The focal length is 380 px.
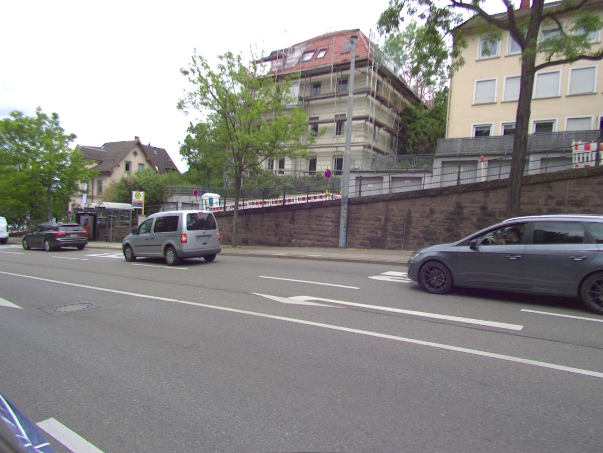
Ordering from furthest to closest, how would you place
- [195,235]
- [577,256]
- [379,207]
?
[379,207] > [195,235] > [577,256]

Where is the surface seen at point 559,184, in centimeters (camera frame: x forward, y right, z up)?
(1253, 872, 139)

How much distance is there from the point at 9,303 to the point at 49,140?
28944 mm

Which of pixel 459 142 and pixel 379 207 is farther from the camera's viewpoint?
pixel 459 142

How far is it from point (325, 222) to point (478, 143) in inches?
456

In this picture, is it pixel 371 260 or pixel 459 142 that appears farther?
pixel 459 142

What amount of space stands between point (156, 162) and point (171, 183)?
24.2 metres

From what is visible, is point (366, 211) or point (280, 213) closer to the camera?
point (366, 211)

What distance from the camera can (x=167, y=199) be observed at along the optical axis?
127 feet

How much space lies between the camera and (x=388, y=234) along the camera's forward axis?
641 inches

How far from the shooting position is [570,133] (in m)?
19.7

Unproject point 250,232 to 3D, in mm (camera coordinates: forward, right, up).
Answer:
(20807, -2806, -332)

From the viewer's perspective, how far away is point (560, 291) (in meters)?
5.71

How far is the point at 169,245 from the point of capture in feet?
41.2

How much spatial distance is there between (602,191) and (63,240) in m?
23.0

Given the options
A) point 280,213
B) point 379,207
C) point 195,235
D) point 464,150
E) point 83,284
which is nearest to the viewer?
point 83,284

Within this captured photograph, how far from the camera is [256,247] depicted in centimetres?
2041

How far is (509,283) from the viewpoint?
20.2 ft

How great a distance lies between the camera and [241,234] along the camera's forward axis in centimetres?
2121

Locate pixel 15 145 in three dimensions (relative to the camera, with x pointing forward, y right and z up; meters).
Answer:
(32.16, -24.08, 6.65)

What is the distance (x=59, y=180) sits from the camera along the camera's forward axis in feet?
99.5

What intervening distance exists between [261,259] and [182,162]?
34.2m

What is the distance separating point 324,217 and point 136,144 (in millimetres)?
46607
